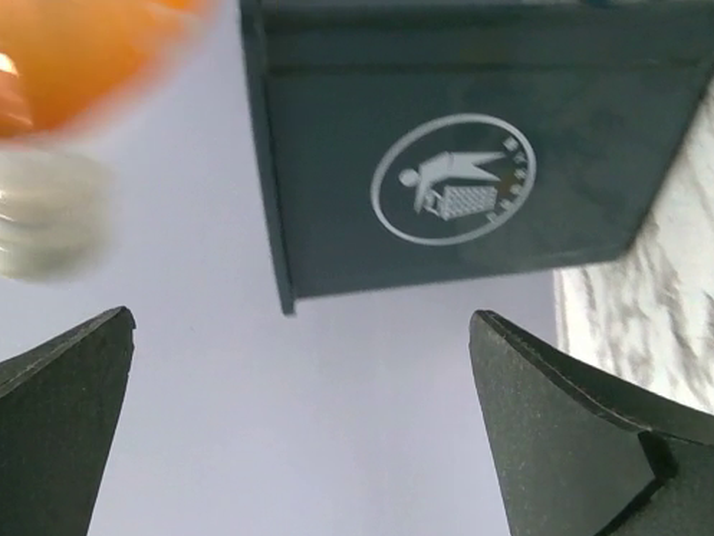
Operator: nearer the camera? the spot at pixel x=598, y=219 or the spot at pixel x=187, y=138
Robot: spot at pixel x=598, y=219
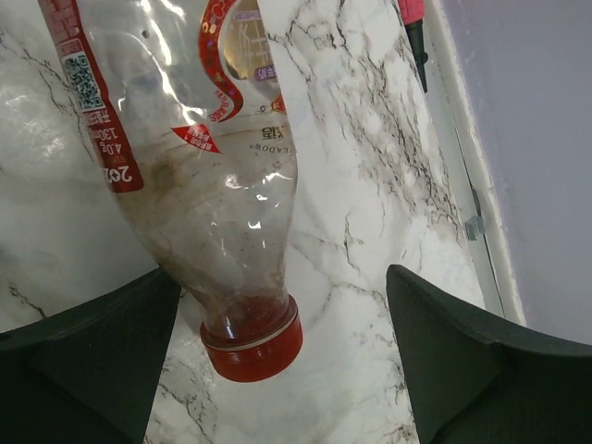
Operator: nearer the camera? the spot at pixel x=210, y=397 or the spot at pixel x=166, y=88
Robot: spot at pixel x=166, y=88
